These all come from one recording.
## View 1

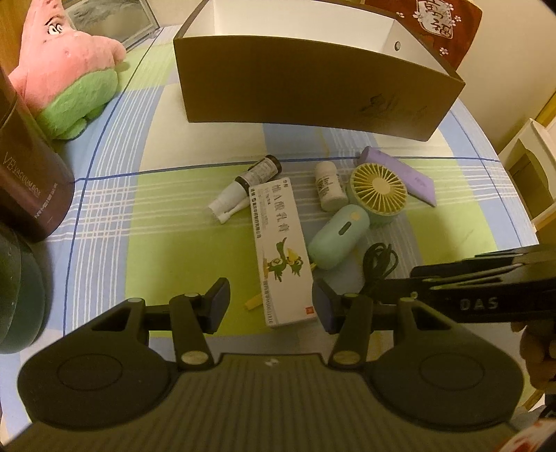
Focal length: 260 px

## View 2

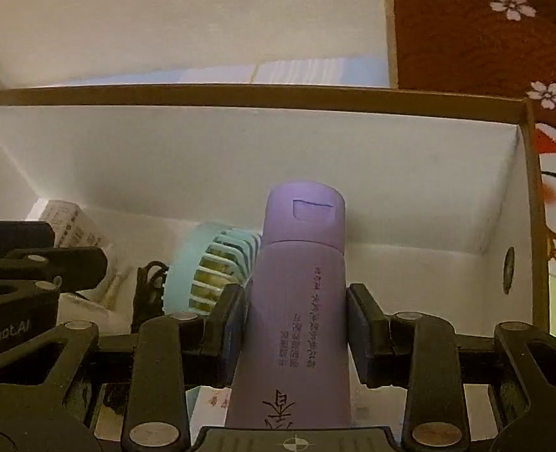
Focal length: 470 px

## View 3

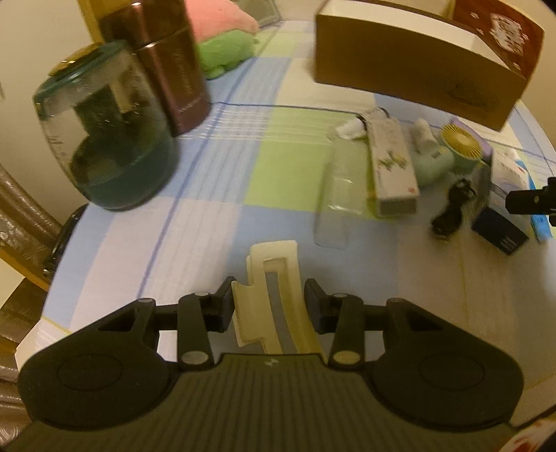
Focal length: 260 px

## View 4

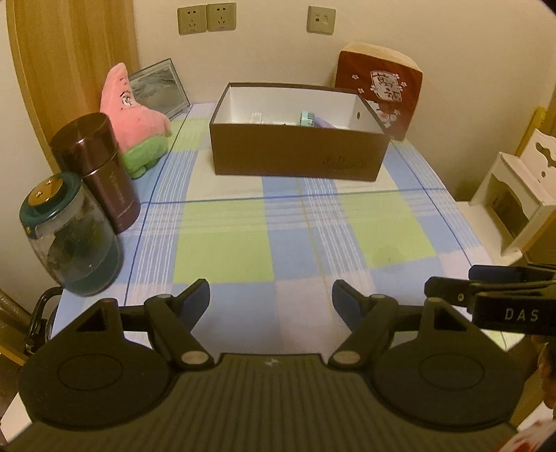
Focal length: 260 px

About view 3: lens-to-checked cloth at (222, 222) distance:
24 cm
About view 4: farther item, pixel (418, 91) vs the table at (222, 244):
pixel (418, 91)
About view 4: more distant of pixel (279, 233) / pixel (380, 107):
pixel (380, 107)
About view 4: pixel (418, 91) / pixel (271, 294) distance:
60 cm
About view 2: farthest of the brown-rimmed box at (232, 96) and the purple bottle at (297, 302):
the brown-rimmed box
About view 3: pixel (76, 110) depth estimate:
15 cm
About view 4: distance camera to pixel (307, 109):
65 cm
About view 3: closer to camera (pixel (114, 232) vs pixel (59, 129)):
pixel (59, 129)
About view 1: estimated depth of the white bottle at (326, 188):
24 cm
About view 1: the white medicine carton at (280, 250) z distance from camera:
20 cm
